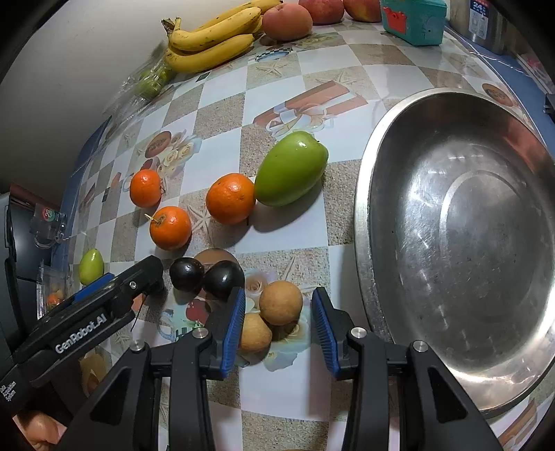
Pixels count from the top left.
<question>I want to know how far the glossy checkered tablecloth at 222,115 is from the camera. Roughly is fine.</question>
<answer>20 cm</answer>
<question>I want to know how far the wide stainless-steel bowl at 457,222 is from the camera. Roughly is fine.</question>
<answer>11 cm</answer>
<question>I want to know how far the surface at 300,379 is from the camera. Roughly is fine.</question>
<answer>12 cm</answer>
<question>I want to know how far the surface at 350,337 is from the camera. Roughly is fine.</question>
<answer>7 cm</answer>
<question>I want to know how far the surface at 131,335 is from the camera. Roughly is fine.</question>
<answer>18 cm</answer>
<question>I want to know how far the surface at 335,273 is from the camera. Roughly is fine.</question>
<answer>13 cm</answer>
